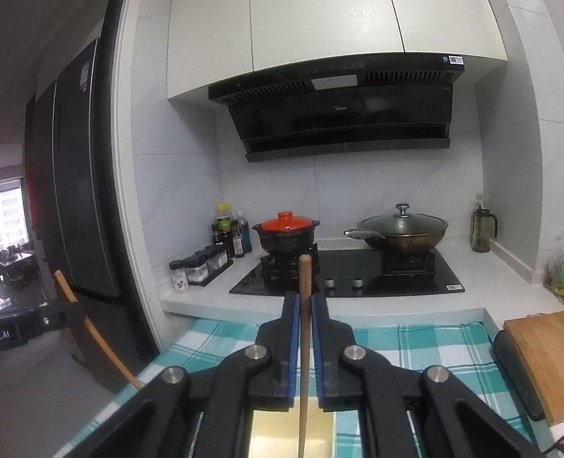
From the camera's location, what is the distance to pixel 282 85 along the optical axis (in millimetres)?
802

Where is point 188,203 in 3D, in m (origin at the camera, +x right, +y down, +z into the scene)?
(-0.383, -0.103, 1.054)

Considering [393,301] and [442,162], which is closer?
[393,301]

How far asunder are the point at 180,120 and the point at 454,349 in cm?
120.9

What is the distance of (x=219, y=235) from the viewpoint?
118.9 centimetres

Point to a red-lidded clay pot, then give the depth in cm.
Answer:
(286, 231), 89.9 cm

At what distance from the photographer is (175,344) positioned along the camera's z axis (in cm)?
67.1

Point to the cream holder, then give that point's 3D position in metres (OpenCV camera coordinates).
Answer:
(290, 445), at (0.005, 0.359, 0.339)

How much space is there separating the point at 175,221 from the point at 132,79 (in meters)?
0.555

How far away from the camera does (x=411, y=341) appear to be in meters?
0.558

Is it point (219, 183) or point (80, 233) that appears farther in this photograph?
point (219, 183)

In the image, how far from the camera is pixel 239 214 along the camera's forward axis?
1.260m

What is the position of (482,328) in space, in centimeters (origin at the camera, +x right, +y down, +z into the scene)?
(50.7, 26.0, 51.1)

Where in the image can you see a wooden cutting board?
(563, 355)

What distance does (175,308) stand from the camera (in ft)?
2.752

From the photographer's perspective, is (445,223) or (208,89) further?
(208,89)

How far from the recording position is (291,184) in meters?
1.213

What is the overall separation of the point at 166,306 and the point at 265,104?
0.824 meters

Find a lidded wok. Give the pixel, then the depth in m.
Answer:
(402, 231), 0.752 m

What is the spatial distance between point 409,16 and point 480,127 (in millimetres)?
592

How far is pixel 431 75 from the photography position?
26.50 inches
